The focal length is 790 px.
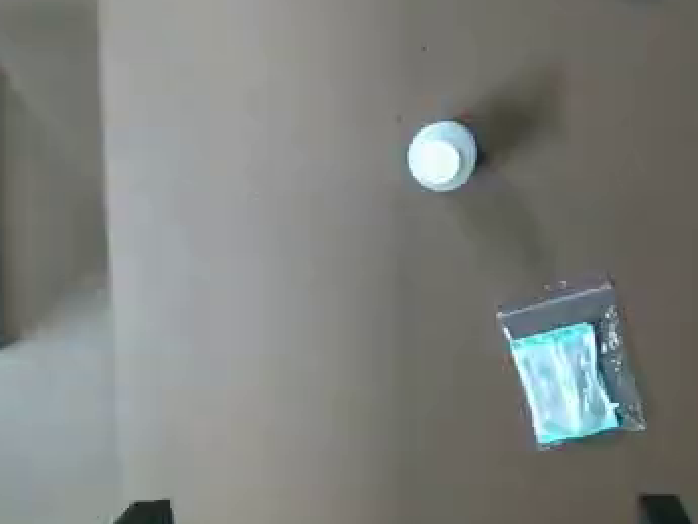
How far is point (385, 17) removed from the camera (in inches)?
22.75

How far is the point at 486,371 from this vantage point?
616 millimetres

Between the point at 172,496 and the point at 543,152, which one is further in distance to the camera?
the point at 172,496

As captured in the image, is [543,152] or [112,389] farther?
[112,389]

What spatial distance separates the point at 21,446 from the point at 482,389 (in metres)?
0.39

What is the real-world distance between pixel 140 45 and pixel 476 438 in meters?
0.40

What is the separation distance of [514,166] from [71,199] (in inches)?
13.80

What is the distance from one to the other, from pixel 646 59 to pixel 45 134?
1.531 ft

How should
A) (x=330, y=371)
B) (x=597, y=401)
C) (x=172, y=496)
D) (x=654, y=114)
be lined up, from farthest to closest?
(x=172, y=496)
(x=330, y=371)
(x=597, y=401)
(x=654, y=114)

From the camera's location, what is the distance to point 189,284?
2.127 ft

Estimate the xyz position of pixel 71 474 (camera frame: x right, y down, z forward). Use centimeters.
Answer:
(-22.9, 17.8, 70.1)

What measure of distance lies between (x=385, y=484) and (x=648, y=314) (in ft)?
0.83

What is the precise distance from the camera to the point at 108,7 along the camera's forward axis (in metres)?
0.62

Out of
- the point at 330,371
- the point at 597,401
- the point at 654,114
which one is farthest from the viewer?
the point at 330,371

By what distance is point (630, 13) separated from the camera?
54.3 cm

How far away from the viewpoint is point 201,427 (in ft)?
2.20

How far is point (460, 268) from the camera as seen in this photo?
1.982 feet

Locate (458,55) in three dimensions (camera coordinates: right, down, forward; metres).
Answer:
(0.082, -0.154, 0.573)

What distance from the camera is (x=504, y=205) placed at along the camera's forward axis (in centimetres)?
58.8

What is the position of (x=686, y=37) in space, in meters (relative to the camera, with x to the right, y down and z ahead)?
(0.247, -0.164, 0.539)

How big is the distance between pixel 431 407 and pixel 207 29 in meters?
0.34

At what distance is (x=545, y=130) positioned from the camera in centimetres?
57.1

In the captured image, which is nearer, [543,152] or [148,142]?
[543,152]
